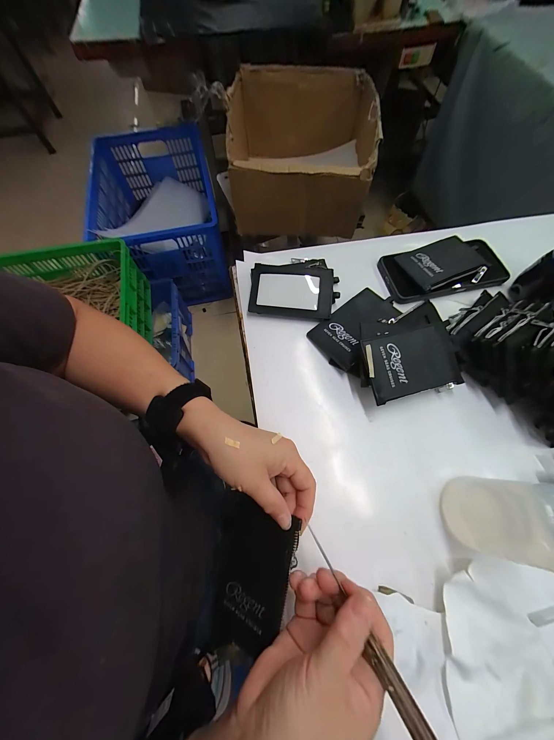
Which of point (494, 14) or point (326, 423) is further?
point (494, 14)

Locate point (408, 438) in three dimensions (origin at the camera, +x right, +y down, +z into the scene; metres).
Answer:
(0.146, 0.077, 0.278)

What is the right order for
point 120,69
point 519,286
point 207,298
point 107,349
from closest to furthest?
point 107,349 < point 519,286 < point 120,69 < point 207,298

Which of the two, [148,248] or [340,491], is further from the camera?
[148,248]

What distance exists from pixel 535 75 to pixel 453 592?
1167mm

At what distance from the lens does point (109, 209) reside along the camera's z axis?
3.839ft

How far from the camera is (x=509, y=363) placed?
270 mm

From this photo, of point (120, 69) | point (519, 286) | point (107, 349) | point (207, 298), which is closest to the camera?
point (107, 349)

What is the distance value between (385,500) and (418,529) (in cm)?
3.7

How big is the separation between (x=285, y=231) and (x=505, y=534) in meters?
0.903

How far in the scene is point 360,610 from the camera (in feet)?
0.524

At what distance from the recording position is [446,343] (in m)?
0.288

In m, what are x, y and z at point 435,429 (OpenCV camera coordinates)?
(0.180, 0.067, 0.283)

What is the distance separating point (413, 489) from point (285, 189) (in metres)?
0.766

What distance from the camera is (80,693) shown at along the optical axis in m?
0.142

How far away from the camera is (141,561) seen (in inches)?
8.12

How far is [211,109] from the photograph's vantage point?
1.538 m

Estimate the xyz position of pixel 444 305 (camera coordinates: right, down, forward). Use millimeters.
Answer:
(242, -93, 360)

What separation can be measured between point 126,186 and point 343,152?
41.09 inches

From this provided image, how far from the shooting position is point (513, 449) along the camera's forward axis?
27.6 centimetres

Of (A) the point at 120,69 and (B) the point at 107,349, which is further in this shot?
(A) the point at 120,69

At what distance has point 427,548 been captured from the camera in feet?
0.775

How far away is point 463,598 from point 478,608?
13 mm
